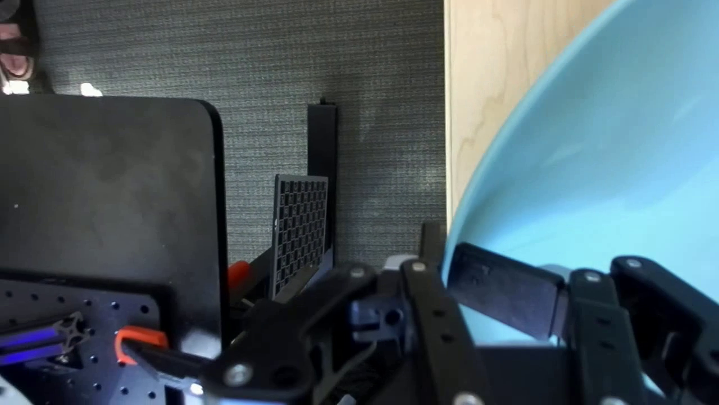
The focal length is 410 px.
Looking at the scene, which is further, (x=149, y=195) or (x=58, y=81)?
(x=58, y=81)

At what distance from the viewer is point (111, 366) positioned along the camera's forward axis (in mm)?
347

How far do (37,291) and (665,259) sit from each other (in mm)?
443

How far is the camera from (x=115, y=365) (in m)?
0.346

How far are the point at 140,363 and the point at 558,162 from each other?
32.1 centimetres

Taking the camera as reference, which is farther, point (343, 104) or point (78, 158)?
point (343, 104)

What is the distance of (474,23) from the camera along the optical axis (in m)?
0.235

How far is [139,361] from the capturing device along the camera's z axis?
0.315m

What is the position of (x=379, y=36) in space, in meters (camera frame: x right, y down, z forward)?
(0.038, -0.387, 0.954)

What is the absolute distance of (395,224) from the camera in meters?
1.029

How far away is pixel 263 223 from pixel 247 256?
0.109 m

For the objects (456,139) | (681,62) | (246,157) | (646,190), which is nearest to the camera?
(681,62)

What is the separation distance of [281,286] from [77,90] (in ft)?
3.017

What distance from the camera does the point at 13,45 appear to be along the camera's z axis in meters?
1.125

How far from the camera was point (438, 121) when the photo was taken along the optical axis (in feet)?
3.179

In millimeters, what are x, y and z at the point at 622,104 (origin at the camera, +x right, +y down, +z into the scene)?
(97, -37, 153)

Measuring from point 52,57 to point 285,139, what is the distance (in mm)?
700

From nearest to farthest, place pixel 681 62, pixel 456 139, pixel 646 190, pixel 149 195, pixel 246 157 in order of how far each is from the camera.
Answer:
pixel 681 62
pixel 646 190
pixel 456 139
pixel 149 195
pixel 246 157

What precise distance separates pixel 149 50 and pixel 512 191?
3.826 feet

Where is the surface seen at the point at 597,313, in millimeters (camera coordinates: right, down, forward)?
(54, 25, 95)

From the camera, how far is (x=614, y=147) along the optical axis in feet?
0.539

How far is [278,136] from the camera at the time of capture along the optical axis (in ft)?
3.430

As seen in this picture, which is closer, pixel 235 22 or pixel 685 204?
pixel 685 204
